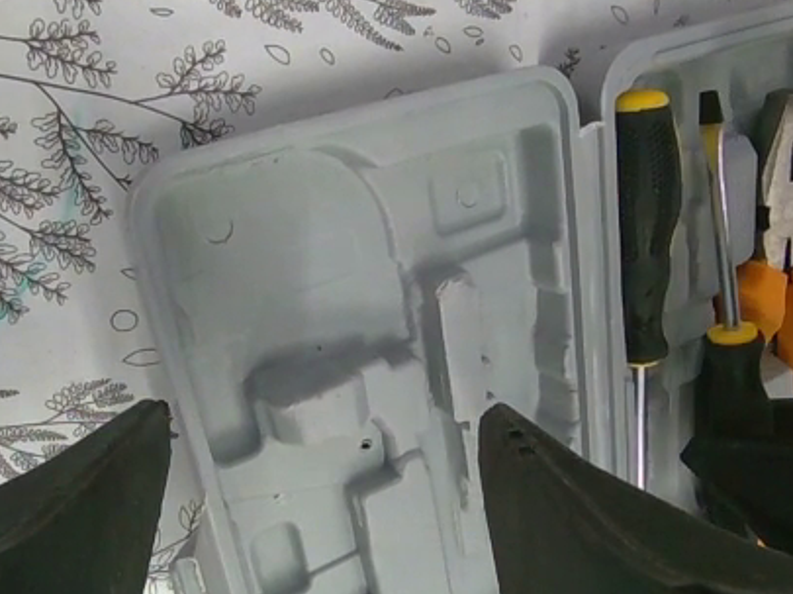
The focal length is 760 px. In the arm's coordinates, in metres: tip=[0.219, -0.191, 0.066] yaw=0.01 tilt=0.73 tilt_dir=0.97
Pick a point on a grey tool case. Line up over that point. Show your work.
Grey tool case: at (363, 277)
Going straight down, the gripper lands at: (226, 338)
Gap right in the image: about 0.038 m
Gap up in the image: about 0.012 m
Image right, in the arm's axes = (cos(yaw), sin(yaw)) = (cos(0.01), sin(0.01)) = (1.000, 0.010)
Image up, in the arm's axes = (-sin(yaw), cos(yaw)) = (-0.010, 1.000)
Move = gap right * image right + gap up * image up = 0.038 * (1.000, 0.010) + 0.012 * (-0.010, 1.000) = (0.038, 0.012) m
Goal = tip + move = (0.219, -0.191) + (0.038, 0.012) = (0.257, -0.179) m
Length of the move = sqrt(0.038^2 + 0.012^2) = 0.040 m
Lined up already (within 0.02 m)? 0.040 >= 0.02, so no
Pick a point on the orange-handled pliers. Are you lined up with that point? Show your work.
Orange-handled pliers: at (790, 281)
Going straight down, the gripper lands at: (226, 338)
Gap right in the image: about 0.198 m
Gap up in the image: about -0.002 m
Image right, in the arm's axes = (cos(yaw), sin(yaw)) = (cos(0.01), sin(0.01)) = (1.000, 0.010)
Image up, in the arm's axes = (-sin(yaw), cos(yaw)) = (-0.010, 1.000)
Move = gap right * image right + gap up * image up = 0.198 * (1.000, 0.010) + (-0.002) * (-0.010, 1.000) = (0.198, 0.000) m
Goal = tip + move = (0.219, -0.191) + (0.198, 0.000) = (0.417, -0.191) m
Length of the move = sqrt(0.198^2 + 0.000^2) = 0.198 m
Lined up (within 0.02 m)? 0.198 >= 0.02, so no
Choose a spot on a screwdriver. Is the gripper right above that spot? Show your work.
Screwdriver: at (651, 173)
Going straight down, the gripper lands at: (226, 338)
Gap right in the image: about 0.114 m
Gap up in the image: about 0.039 m
Image right, in the arm's axes = (cos(yaw), sin(yaw)) = (cos(0.01), sin(0.01)) = (1.000, 0.010)
Image up, in the arm's axes = (-sin(yaw), cos(yaw)) = (-0.010, 1.000)
Move = gap right * image right + gap up * image up = 0.114 * (1.000, 0.010) + 0.039 * (-0.010, 1.000) = (0.114, 0.040) m
Goal = tip + move = (0.219, -0.191) + (0.114, 0.040) = (0.333, -0.151) m
Length of the move = sqrt(0.114^2 + 0.040^2) = 0.121 m
Lined up (within 0.02 m)? 0.121 >= 0.02, so no
